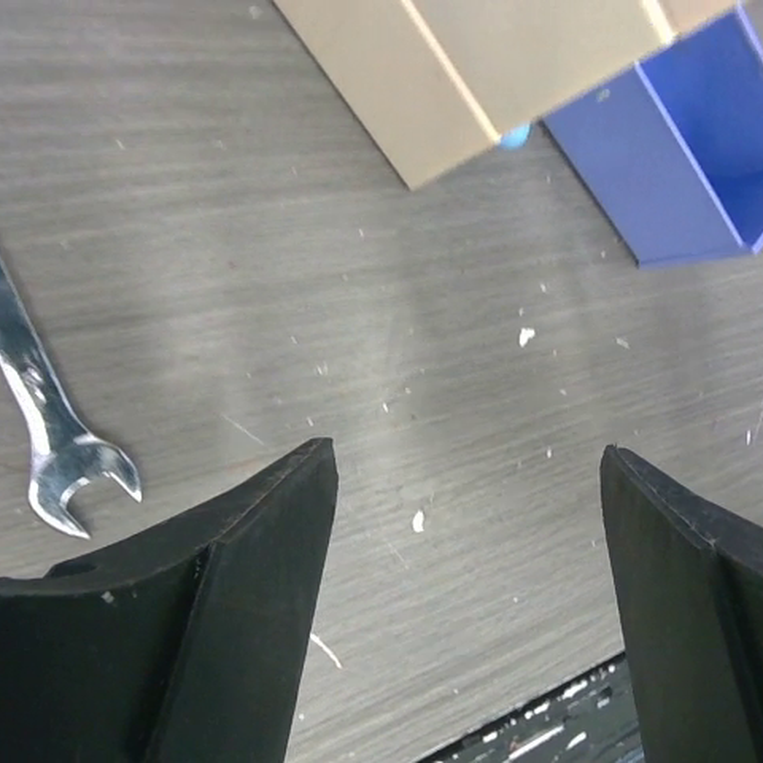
Query: In order to align with the thin silver wrench at (70, 457), should the arm translate left or right?
A: left
B: right
Result: A: left
Query: Quick one: depth of the thin silver wrench at (70, 457)?
A: 9 inches
B: 3 inches
C: 5 inches
Result: A: 9 inches
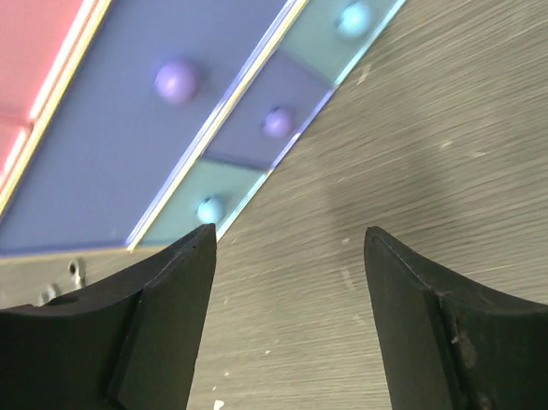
Query: In order to align with the blue knob at (353, 22), should the arm translate left or right?
A: left
B: right
Result: B: right
Query: Quick one: depth of the drawer at (285, 96)?
A: 5 inches
B: 9 inches
Result: B: 9 inches
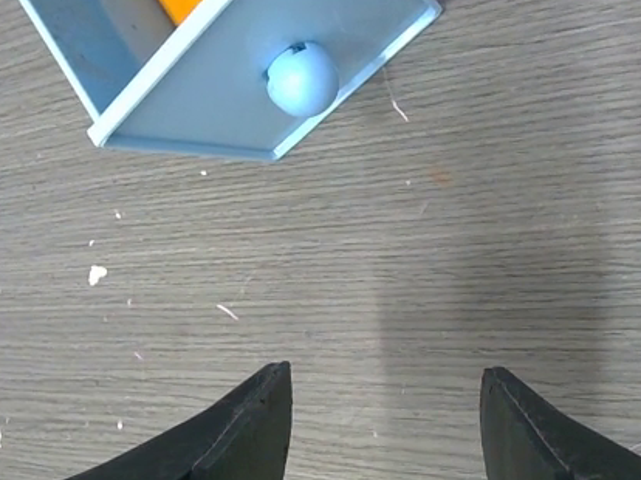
Query: In order to align with the drawer at (158, 85), should the arm translate left or right?
A: left
B: right
Result: A: left
Query: Quick one: depth of the drawer at (158, 85)?
A: 5 inches
B: 3 inches
Result: A: 5 inches
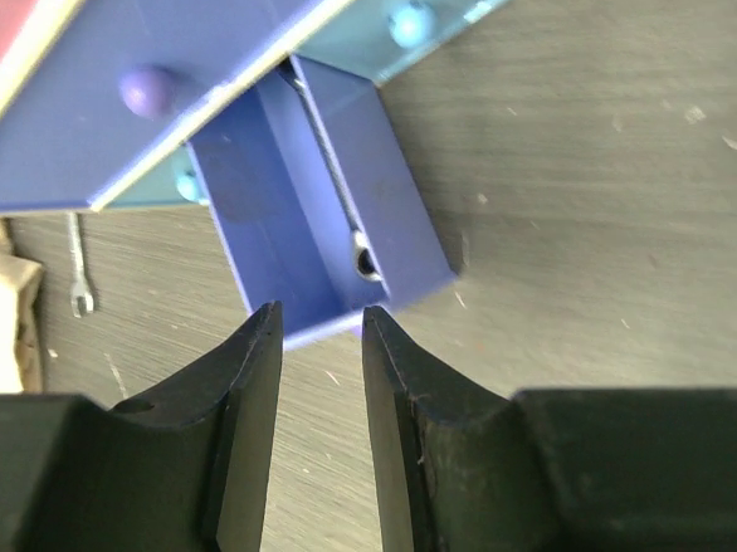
Query: In order to align with the purple knob at (146, 87), should the arm translate left or right?
A: left
B: right
Result: A: left
Query: Quick one: depth of the purple knob at (146, 87)?
A: 19 inches
B: 7 inches
C: 11 inches
D: 32 inches
Result: B: 7 inches
